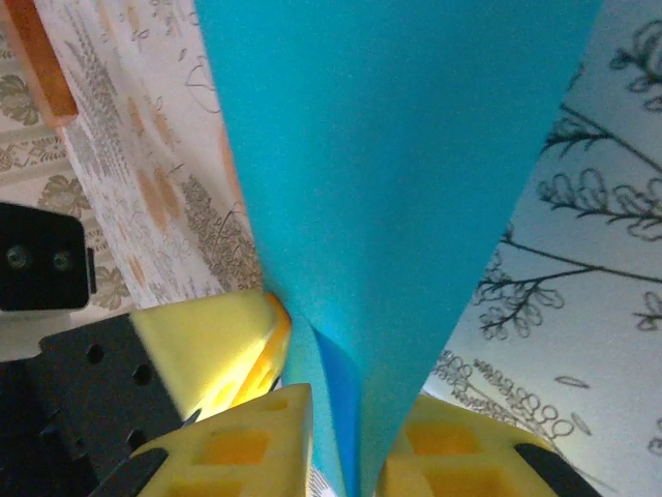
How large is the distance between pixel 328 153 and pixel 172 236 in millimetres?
179

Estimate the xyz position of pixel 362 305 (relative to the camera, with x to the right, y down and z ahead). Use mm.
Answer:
(7, 13, 93)

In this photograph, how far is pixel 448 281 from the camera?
0.071 metres

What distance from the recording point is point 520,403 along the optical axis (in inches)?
2.93

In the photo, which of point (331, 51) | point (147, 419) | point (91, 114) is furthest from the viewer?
point (91, 114)

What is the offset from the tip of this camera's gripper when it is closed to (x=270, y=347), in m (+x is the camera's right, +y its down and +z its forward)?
(-0.022, -0.002, 0.042)

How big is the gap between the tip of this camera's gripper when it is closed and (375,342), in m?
0.017

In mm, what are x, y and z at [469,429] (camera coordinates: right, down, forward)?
(23, 31, 69)

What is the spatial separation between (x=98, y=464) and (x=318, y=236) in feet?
0.290

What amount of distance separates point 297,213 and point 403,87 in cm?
5.0

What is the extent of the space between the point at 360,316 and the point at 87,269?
144 mm

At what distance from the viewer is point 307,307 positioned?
121 mm

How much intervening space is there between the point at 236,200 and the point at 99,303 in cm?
55.9

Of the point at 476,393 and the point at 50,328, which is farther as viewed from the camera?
the point at 50,328

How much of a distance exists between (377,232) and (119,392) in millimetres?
88

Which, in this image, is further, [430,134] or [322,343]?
[322,343]

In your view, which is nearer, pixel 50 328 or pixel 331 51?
pixel 331 51

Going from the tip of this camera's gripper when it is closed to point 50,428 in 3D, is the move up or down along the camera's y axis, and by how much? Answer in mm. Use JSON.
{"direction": "down", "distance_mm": 20}

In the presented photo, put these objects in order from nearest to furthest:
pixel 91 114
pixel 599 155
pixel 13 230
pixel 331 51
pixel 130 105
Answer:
1. pixel 599 155
2. pixel 331 51
3. pixel 13 230
4. pixel 130 105
5. pixel 91 114

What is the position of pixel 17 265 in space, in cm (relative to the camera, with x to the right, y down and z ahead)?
(-11.8, 0.6, 14.9)

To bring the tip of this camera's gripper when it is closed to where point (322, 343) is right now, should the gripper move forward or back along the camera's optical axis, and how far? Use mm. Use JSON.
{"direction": "forward", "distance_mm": 26}

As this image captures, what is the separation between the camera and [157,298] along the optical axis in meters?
0.374

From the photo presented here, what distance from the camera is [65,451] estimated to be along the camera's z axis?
12.3 cm

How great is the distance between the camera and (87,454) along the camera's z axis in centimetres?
11.3

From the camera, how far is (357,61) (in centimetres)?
6.9

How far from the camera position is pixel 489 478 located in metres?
0.058

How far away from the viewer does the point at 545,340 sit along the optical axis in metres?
0.065
